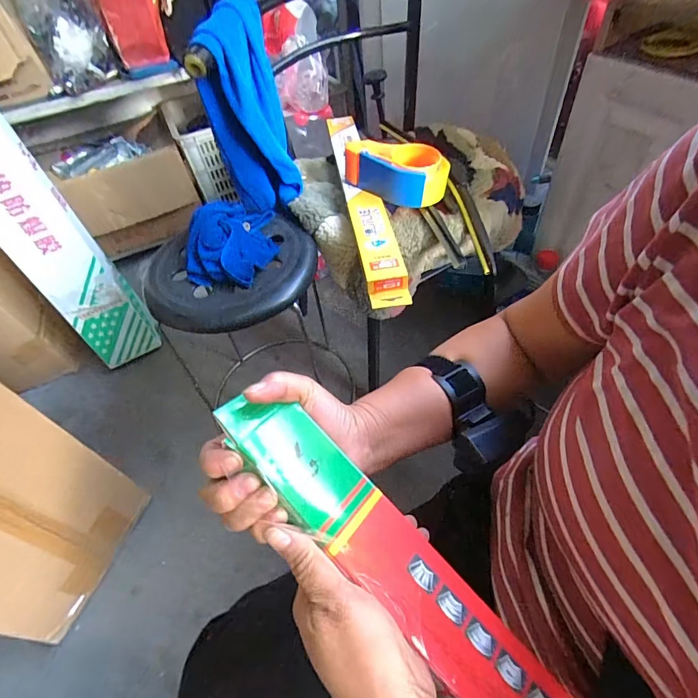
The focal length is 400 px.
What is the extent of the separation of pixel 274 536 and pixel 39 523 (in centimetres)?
60.5

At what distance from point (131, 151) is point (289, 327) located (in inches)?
27.33

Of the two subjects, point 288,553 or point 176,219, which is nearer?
point 288,553

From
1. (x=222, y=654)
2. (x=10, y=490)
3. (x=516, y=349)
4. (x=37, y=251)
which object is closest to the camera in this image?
(x=516, y=349)

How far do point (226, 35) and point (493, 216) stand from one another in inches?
18.23

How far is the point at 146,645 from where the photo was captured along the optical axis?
0.72 m

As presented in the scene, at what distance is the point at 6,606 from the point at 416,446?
2.282 feet

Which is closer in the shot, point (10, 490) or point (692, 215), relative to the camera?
point (692, 215)

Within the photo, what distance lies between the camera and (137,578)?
0.77 metres

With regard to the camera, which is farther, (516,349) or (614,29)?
(614,29)

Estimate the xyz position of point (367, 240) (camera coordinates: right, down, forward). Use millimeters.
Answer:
(28, -159, 585)

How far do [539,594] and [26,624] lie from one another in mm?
772

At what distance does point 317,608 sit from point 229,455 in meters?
0.10

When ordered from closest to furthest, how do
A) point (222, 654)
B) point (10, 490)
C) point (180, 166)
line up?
point (222, 654)
point (10, 490)
point (180, 166)

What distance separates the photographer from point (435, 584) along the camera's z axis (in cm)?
24.9

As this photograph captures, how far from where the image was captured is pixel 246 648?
0.40m

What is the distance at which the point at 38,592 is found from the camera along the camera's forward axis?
25.40 inches

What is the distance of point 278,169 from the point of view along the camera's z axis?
685 millimetres

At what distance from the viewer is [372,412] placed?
304 millimetres

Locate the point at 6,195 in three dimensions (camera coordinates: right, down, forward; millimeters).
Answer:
(-669, -300, 798)

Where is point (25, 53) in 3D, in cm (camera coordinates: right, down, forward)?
(-74.4, -68.1, 93.5)

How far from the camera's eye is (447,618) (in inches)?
9.50

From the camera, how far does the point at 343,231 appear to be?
641mm
